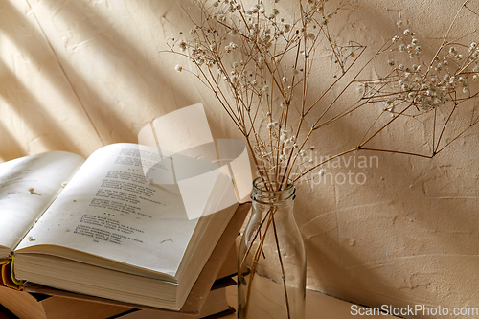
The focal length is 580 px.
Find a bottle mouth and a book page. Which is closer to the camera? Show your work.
Bottle mouth: at (270, 193), depth ≈ 50.3 cm
Book page: at (118, 213), depth ≈ 56.0 cm
Compare the depths: 50.3 < 56.0
Closer to the camera: bottle mouth
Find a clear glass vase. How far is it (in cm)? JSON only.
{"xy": [271, 259], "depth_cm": 54.2}
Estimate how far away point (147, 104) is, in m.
0.731
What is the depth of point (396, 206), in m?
0.581
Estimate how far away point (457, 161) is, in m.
0.542
